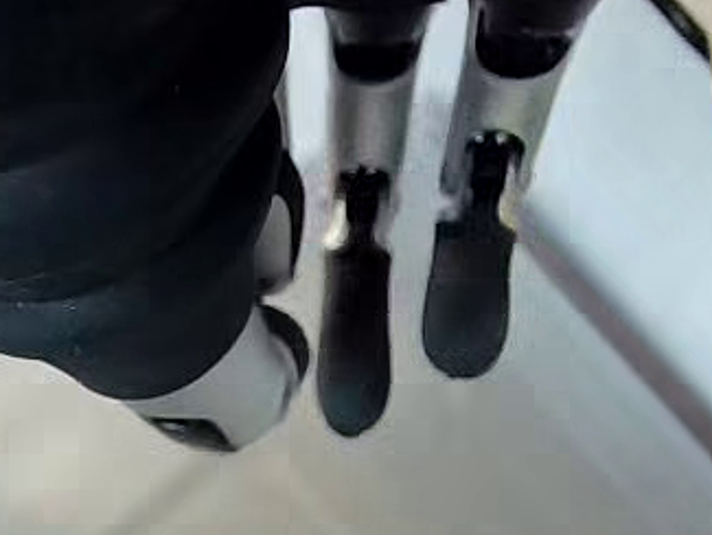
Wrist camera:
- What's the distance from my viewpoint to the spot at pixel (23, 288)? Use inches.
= 2.3
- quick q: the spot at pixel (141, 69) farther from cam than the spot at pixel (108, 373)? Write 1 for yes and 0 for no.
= 0
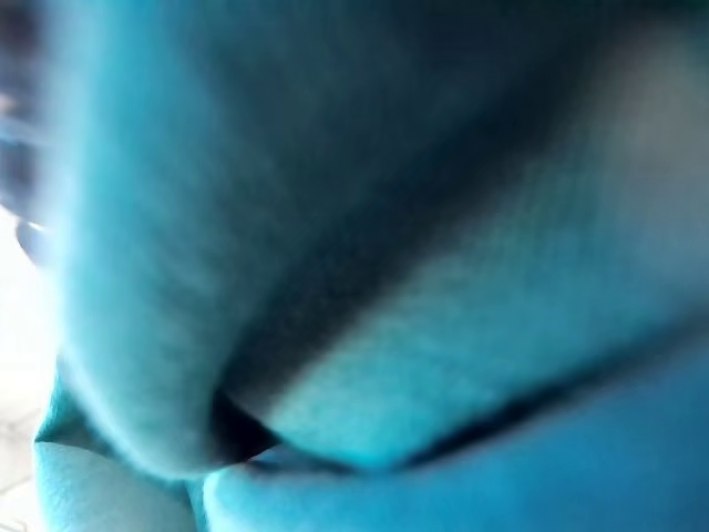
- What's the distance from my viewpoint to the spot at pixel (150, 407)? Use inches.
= 2.6
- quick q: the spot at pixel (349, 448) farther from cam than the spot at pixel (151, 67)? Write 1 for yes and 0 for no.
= 1
